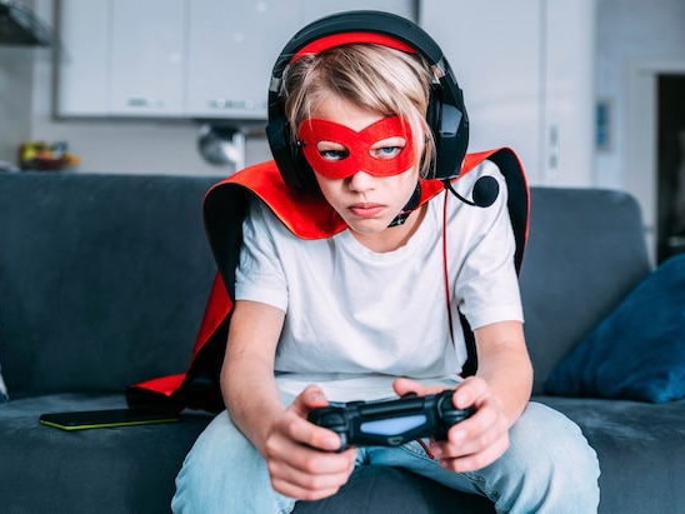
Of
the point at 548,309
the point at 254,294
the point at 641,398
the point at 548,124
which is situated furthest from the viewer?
the point at 548,124

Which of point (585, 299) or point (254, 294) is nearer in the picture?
point (254, 294)

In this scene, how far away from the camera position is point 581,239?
1928 mm

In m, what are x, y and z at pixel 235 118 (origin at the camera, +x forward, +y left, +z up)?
(4.27, 0.56, 0.73)

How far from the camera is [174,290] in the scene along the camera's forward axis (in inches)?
70.6

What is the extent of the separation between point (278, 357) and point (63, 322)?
0.73 metres

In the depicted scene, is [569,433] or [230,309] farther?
[230,309]

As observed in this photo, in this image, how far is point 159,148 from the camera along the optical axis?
4494 millimetres

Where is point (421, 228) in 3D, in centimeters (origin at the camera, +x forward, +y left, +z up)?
(125, -12, 4)

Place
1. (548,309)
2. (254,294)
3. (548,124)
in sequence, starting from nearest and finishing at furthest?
(254,294) < (548,309) < (548,124)

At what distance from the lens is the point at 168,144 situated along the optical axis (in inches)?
177

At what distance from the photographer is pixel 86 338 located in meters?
1.77

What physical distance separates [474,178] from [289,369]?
41 centimetres

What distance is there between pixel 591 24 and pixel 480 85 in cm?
64

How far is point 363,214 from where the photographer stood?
42.4 inches

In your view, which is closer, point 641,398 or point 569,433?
point 569,433

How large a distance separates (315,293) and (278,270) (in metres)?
0.07

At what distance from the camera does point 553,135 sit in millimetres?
3991

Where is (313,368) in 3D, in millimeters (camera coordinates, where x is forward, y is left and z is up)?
(1242, 45, -171)

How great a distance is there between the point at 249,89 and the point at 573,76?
164 cm

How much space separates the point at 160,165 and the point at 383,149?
359 centimetres

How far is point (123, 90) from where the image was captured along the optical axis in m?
4.22

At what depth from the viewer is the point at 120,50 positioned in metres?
4.20
